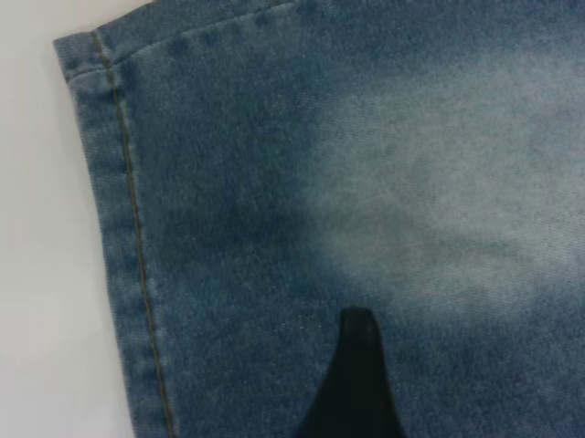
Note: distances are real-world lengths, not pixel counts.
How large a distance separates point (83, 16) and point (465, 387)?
0.676ft

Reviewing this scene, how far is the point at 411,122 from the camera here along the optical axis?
0.203 metres

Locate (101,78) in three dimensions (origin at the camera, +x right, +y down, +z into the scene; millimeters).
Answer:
(-78, -58, 222)

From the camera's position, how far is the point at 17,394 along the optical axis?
8.36 inches

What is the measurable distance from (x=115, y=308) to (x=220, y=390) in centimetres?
5.0

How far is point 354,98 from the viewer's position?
0.678ft

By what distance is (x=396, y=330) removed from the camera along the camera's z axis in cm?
19.4

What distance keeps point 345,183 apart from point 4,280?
0.136 metres

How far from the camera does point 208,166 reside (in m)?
0.208

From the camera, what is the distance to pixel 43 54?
0.756 ft

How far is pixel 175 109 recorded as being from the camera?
214 millimetres

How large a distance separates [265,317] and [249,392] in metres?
0.026

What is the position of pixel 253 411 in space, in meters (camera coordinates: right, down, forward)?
(-0.016, 0.064, 0.194)

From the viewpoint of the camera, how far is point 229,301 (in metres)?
0.201

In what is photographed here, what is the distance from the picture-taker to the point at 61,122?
0.746ft

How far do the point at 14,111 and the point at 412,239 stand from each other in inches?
6.48

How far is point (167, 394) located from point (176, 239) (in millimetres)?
56

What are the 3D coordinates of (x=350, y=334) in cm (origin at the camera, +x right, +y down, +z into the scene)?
(1.0, 2.1, 11.0)
